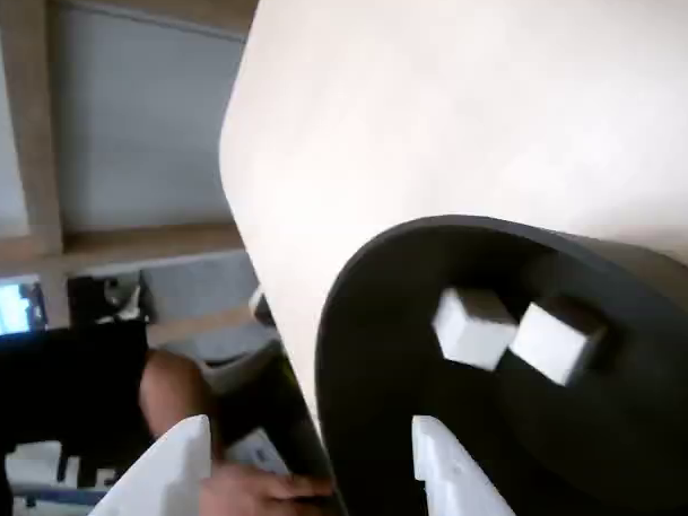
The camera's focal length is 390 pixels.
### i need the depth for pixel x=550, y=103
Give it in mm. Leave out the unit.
174

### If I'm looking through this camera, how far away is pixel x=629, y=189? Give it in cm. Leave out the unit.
15.4

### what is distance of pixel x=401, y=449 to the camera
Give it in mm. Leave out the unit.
183

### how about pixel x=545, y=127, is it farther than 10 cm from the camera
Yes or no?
yes

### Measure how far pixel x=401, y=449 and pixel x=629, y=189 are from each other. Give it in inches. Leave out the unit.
5.6

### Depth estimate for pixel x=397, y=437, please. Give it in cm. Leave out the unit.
18.6

